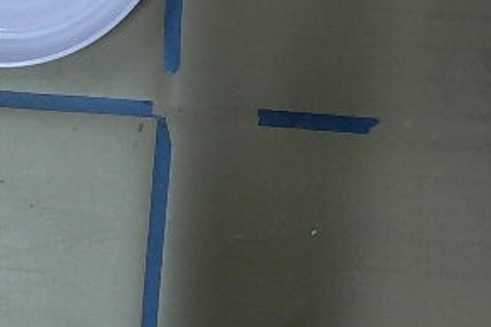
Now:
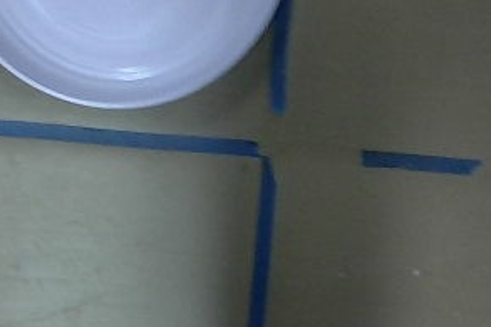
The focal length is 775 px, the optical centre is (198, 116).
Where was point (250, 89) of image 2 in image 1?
[143, 48]
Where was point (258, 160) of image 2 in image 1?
[153, 120]
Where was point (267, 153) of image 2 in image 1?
[161, 113]
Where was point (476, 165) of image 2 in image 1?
[374, 123]
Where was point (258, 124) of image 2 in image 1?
[153, 84]
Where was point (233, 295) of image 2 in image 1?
[131, 258]
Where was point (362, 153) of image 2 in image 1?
[258, 112]
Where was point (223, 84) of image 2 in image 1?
[116, 43]
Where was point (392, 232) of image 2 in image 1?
[290, 192]
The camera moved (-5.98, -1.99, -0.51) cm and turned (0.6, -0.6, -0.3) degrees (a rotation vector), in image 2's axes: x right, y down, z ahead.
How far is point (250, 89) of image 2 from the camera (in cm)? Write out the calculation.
In image 1: (143, 48)
Lens distortion: small
Without the rotation = (143, 48) rotated by (-0.6, 0.6, 0.3) degrees = (152, 56)
Parallax in x = 152 - 250 = -98 px
Pixels from centre = 152 - 198 = -46 px
Depth = (focal length * move right - pixels from centre * move ahead) / parallax = (775 * (-5.98) - (-46) * (-0.51)) / (-98) = (-4634.5 - 23.46) / (-98) = -4657.96 / (-98) = 47.5 cm
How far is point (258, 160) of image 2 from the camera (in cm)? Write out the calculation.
In image 1: (153, 120)
Lens distortion: small
Without the rotation = (153, 120) rotated by (-0.6, 0.6, 0.3) degrees = (161, 128)
Parallax in x = 161 - 258 = -97 px
Pixels from centre = 161 - 198 = -37 px
Depth = (focal length * move right - pixels from centre * move ahead) / parallax = (775 * (-5.98) - (-37) * (-0.51)) / (-97) = (-4634.5 - 18.87) / (-97) = -4653.37 / (-97) = 48.0 cm
